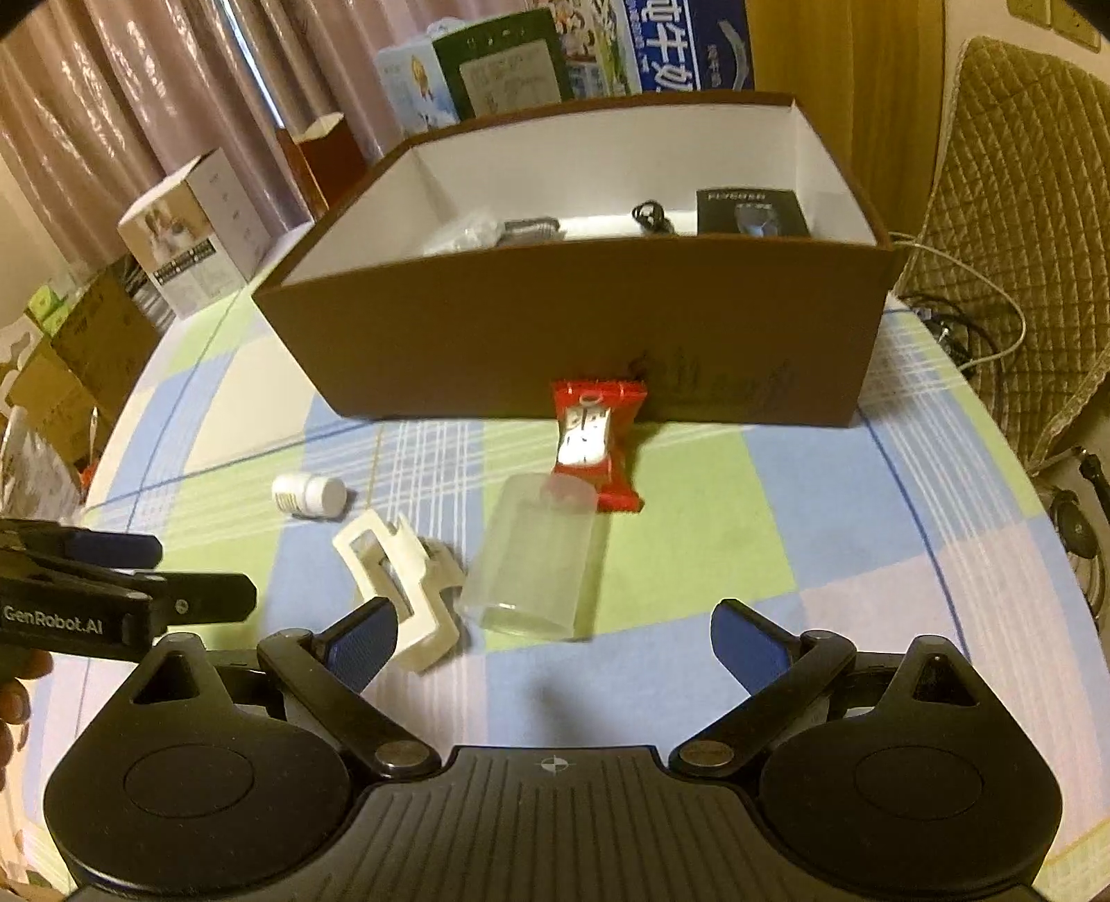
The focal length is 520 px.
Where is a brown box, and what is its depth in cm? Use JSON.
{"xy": [734, 327], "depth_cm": 21.7}
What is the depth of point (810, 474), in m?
0.24
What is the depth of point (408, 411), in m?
0.33
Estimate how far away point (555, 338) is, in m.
0.25
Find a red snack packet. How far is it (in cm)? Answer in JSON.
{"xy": [595, 415], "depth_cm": 25.7}
